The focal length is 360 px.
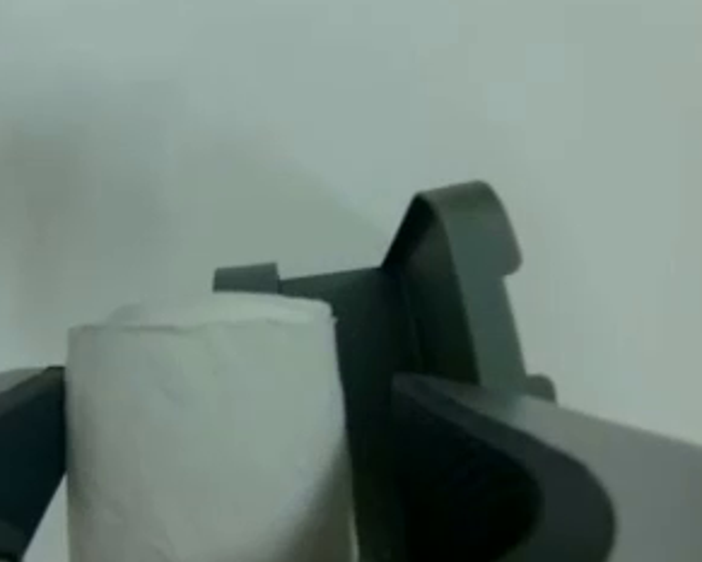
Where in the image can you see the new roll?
[211, 548]

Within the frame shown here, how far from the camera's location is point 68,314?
0.187m

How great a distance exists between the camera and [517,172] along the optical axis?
0.811ft

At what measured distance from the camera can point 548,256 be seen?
22.9 centimetres

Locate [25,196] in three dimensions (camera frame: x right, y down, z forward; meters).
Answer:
(-0.246, -0.055, 0.200)

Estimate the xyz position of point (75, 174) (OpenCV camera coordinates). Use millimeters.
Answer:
(-202, -74, 210)

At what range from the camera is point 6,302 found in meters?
0.180

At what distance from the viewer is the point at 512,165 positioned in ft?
0.818

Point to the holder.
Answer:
(466,273)

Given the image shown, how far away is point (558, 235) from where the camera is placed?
0.771 feet

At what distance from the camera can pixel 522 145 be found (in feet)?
0.838

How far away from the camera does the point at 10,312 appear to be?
180mm
